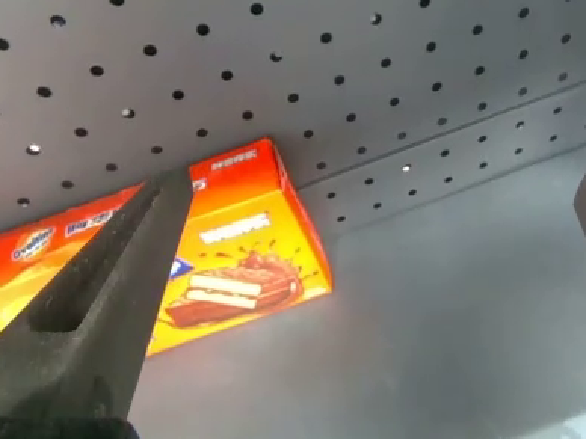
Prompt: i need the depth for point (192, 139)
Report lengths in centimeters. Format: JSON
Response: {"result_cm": 25.7}

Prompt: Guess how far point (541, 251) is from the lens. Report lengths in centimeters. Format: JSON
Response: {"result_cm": 28.3}

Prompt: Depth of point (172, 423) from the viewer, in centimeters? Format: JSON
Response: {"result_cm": 29.0}

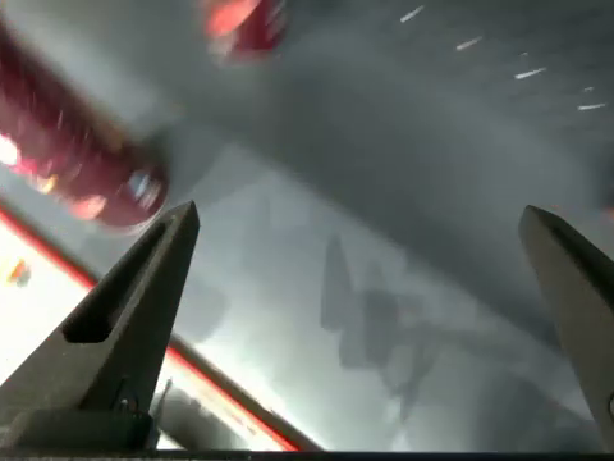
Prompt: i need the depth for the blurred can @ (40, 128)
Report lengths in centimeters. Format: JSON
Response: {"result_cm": 21.2}

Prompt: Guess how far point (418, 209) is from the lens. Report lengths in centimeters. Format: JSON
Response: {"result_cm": 32.4}

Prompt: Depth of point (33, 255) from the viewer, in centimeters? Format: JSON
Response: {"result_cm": 32.6}

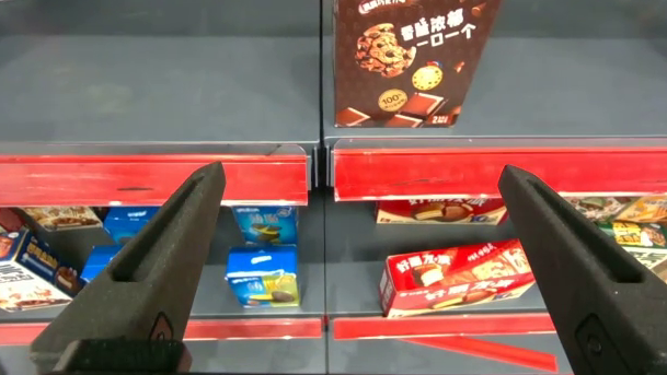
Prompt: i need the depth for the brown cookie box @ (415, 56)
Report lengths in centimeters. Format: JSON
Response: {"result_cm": 21.6}

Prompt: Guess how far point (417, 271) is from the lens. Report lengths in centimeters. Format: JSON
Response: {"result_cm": 51.9}

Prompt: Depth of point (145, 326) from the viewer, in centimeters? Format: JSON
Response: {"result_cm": 7.2}

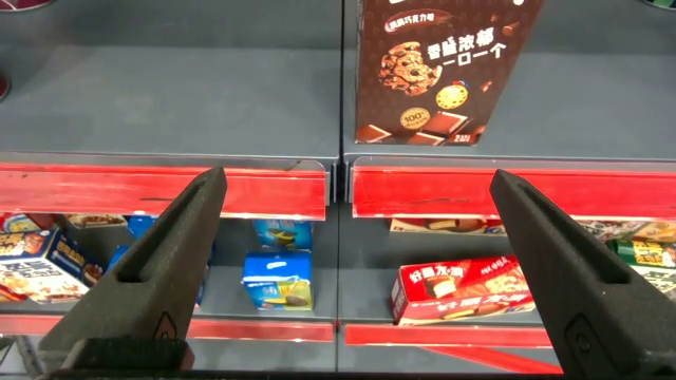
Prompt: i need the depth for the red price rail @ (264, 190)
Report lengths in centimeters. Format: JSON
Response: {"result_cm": 25.5}

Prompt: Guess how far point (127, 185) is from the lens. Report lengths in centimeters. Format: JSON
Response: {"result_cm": 25.4}

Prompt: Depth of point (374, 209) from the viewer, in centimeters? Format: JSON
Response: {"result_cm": 25.7}

